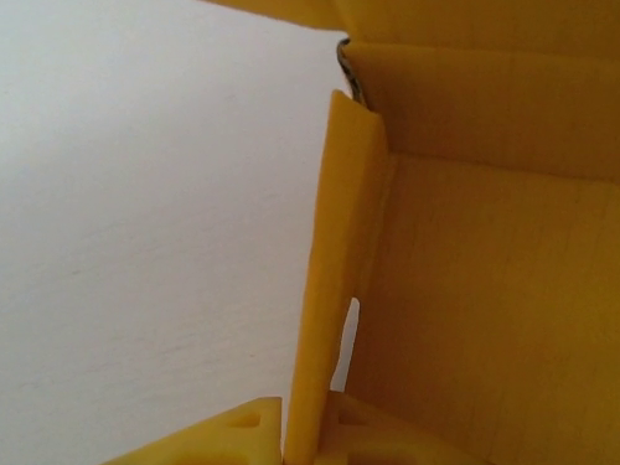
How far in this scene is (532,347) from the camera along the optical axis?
9.5 centimetres

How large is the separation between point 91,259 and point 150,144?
0.037 meters

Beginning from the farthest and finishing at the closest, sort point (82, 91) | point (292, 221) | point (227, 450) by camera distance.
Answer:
point (82, 91) → point (292, 221) → point (227, 450)

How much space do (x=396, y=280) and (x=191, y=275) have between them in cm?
5.5

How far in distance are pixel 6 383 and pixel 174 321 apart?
0.056 m

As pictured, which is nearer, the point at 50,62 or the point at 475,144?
the point at 475,144

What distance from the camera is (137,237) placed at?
0.133 m

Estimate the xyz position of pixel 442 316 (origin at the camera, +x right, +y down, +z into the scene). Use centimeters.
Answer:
(2.6, 1.7, 9.9)

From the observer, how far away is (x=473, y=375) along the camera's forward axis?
0.317ft

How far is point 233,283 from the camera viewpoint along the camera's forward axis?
0.407 feet

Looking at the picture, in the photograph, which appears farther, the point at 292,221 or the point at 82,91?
the point at 82,91

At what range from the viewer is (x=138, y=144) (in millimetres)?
140

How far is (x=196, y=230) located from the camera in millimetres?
130

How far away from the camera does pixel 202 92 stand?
139 millimetres

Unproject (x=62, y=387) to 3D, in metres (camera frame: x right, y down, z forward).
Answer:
(-0.068, 0.043, 0.128)

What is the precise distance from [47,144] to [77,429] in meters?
0.086

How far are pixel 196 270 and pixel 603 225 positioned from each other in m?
0.092

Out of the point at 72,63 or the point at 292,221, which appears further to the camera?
the point at 72,63

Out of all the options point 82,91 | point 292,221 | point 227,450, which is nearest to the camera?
point 227,450

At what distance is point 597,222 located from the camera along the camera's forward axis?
0.096m

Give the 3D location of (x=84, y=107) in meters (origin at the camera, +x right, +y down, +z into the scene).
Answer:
(-0.070, -0.039, 0.147)

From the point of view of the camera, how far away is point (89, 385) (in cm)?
12.6

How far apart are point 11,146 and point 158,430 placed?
0.335 feet
